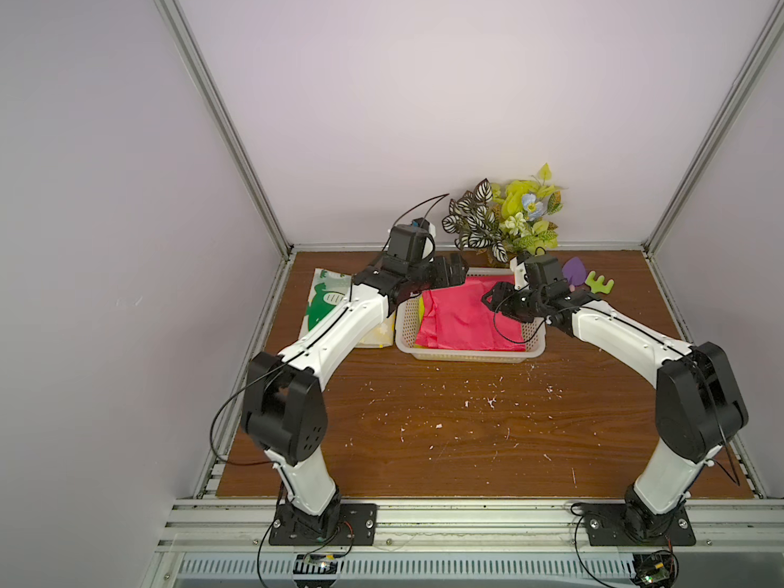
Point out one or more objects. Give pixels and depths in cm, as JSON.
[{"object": "aluminium front rail", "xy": [551, 524], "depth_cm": 76.0}]
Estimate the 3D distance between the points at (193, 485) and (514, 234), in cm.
92.4
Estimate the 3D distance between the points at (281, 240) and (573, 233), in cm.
92.9
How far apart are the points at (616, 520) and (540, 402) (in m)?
0.264
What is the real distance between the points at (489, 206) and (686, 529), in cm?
78.3
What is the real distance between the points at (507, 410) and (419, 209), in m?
0.515
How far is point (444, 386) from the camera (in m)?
0.936
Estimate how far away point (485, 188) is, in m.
0.975
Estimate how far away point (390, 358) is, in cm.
98.8
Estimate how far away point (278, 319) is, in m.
1.077
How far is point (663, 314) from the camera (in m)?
1.085
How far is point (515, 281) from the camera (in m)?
0.831
